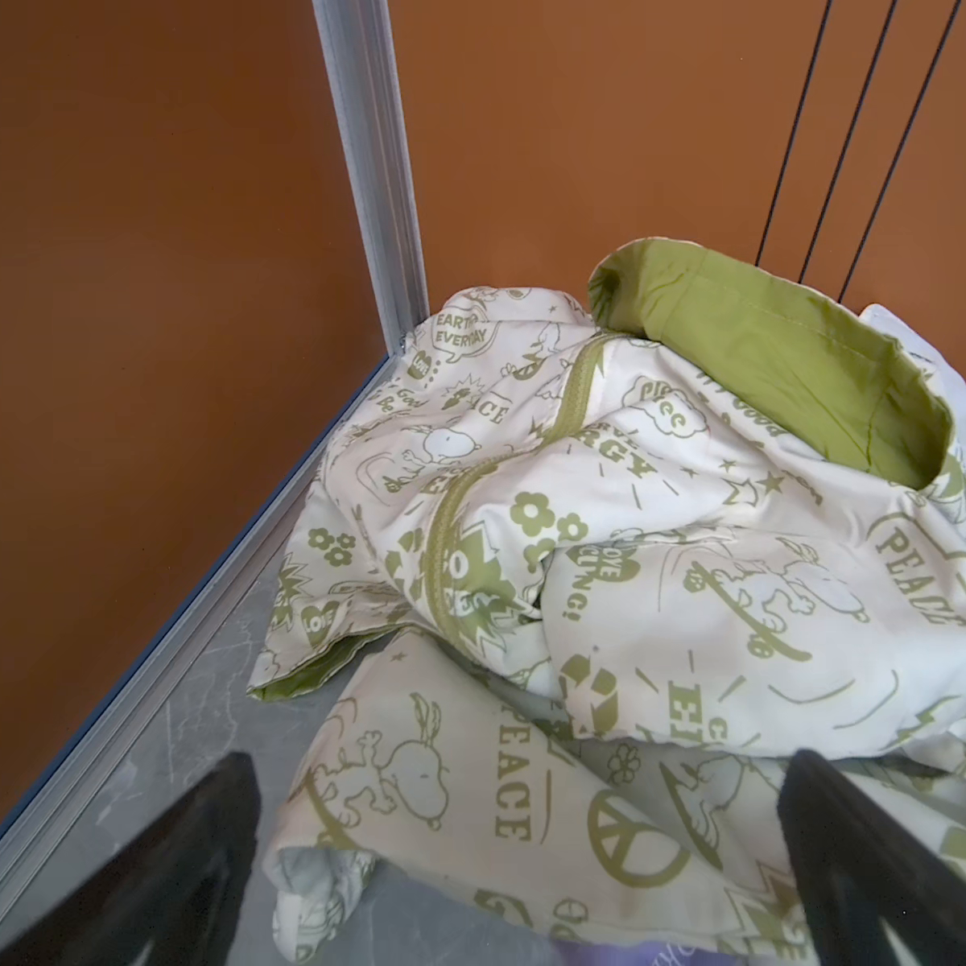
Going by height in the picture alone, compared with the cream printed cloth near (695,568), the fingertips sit lower.
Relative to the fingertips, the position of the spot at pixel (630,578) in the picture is higher.
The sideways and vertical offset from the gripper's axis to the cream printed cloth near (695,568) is 6.5 cm to the right and 3.2 cm down.
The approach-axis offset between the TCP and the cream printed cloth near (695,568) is 10.4 cm.
